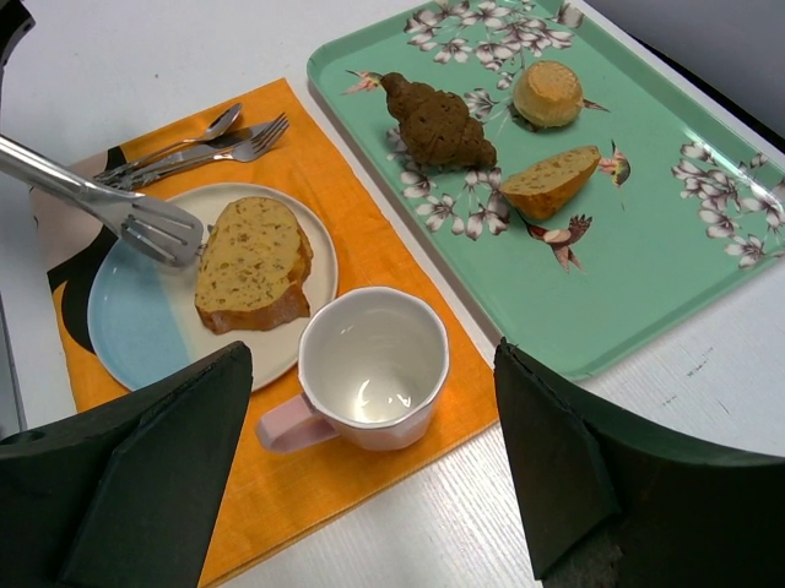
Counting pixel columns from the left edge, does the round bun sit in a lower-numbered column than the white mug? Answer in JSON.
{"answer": "no"}
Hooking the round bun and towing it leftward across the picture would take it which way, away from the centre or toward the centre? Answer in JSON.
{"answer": "toward the centre"}
